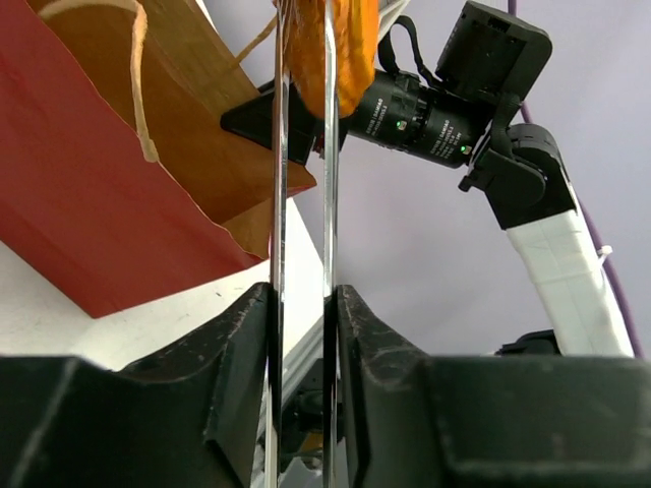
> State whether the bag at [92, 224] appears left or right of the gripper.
left
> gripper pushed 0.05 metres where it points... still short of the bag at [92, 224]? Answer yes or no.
yes
